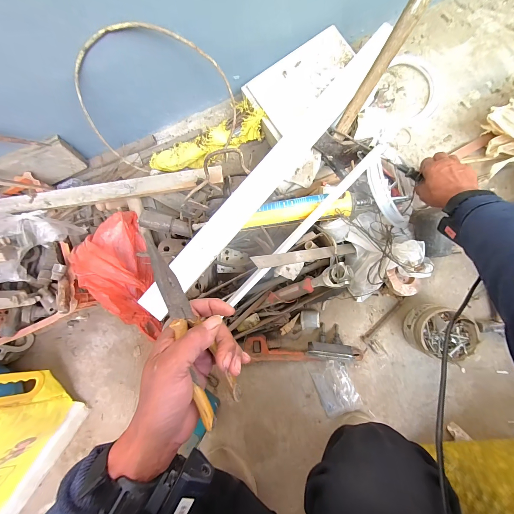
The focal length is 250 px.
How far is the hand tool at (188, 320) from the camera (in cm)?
24.7
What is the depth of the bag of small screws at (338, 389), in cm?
57.4
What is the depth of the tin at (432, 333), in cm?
52.1
